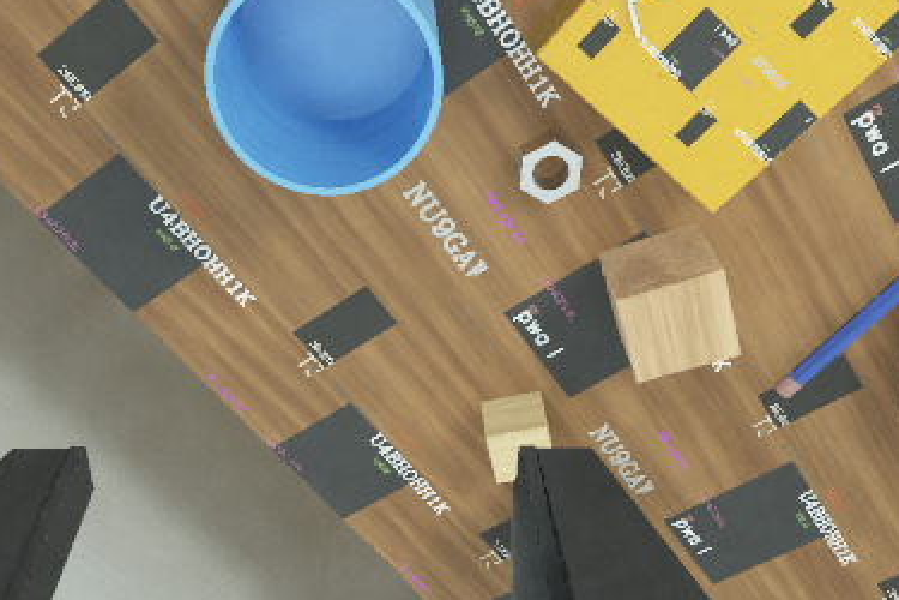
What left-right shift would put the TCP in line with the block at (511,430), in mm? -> right: 78mm
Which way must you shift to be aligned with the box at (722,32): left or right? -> right
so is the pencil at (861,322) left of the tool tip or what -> no
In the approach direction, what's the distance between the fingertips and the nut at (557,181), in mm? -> 304mm
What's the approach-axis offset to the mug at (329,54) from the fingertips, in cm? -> 30.7cm
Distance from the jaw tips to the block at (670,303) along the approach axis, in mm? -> 264mm
